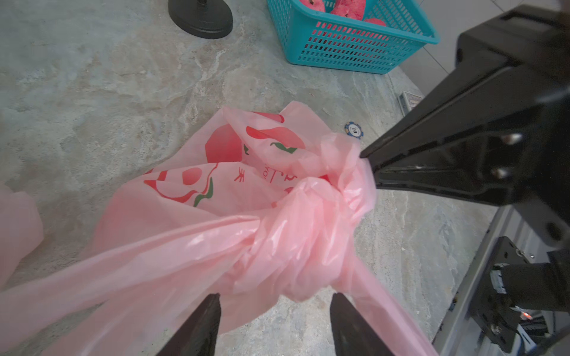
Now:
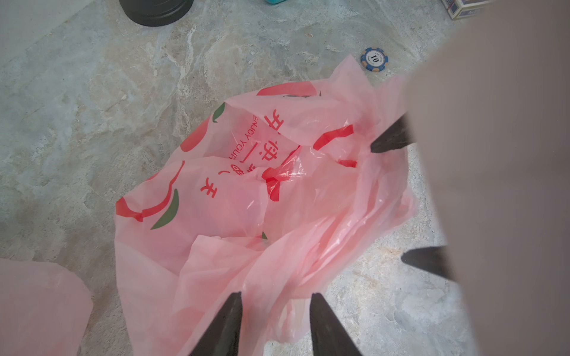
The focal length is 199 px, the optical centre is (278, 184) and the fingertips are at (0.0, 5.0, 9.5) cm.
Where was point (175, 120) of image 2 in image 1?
[185, 109]
